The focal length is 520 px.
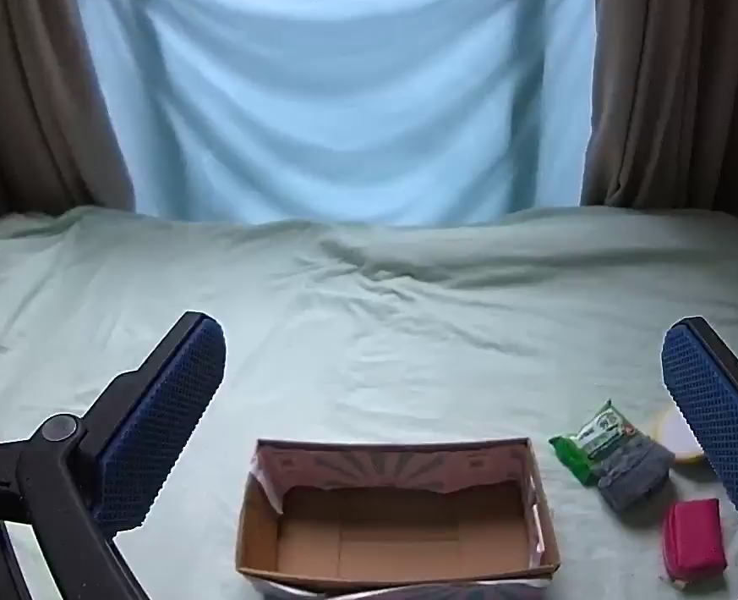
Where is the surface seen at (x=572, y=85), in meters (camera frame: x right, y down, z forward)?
(0.445, -0.460, 1.008)

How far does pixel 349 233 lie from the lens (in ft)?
3.229

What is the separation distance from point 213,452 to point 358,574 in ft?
0.845

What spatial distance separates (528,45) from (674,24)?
13.74 inches

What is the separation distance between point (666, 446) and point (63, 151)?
133.2cm

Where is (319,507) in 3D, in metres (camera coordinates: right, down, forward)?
(-0.067, 0.257, 0.604)

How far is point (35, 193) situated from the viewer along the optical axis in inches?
44.76

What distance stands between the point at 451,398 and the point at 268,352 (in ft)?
0.956

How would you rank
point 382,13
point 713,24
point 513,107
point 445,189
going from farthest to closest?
point 445,189, point 513,107, point 382,13, point 713,24

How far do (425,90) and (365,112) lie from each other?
14.4 centimetres

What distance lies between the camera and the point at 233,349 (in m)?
0.824

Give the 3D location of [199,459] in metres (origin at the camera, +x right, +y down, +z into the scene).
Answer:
(-0.233, 0.226, 0.669)

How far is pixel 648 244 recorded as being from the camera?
2.722 feet

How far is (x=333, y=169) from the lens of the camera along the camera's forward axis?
1.210 meters

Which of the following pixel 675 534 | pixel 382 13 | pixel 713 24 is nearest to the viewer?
pixel 675 534

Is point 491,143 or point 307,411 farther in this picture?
point 491,143

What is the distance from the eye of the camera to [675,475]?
55.4 centimetres

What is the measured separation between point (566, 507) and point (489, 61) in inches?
34.61

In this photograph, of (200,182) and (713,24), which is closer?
(713,24)

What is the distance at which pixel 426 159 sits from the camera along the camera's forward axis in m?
1.168

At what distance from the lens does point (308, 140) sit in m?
1.171

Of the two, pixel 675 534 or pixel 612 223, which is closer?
pixel 675 534

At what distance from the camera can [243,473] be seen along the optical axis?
651 mm
